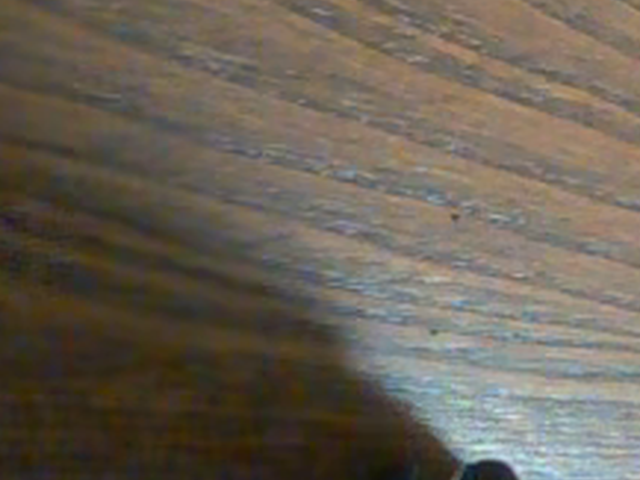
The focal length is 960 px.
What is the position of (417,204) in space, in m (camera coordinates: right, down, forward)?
(0.010, -0.004, 0.099)

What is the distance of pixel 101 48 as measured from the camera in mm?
81

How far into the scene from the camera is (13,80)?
78mm

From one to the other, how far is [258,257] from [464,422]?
0.109 feet

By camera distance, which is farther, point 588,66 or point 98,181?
point 588,66

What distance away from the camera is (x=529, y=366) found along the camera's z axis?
0.365 ft

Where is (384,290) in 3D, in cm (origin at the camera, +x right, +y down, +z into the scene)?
(0.7, 0.5, 9.9)

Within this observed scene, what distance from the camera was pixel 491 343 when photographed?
107 millimetres

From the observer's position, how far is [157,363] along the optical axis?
88 mm

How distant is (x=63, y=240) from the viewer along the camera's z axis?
82 millimetres

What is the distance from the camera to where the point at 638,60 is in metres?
0.11

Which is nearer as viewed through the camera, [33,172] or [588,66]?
[33,172]

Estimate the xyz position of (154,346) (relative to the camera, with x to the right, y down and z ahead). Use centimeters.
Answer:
(-1.4, 0.9, 8.8)

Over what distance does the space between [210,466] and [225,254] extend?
0.065 ft

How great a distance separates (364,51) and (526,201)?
2.7cm

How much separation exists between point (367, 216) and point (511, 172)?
1.9 cm

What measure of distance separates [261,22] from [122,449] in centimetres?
4.0

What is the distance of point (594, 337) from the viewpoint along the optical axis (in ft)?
0.38

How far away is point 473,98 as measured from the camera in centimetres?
10.1
